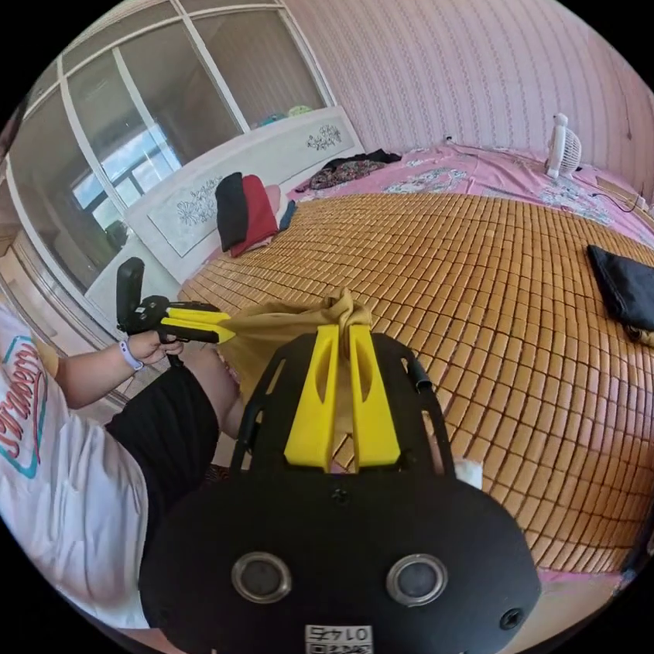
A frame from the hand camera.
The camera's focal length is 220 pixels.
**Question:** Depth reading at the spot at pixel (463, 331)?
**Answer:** 32 cm

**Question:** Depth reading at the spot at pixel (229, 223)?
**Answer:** 90 cm

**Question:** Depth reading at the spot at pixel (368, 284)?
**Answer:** 49 cm

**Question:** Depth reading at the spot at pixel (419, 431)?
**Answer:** 6 cm

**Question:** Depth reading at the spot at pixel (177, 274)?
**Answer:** 114 cm

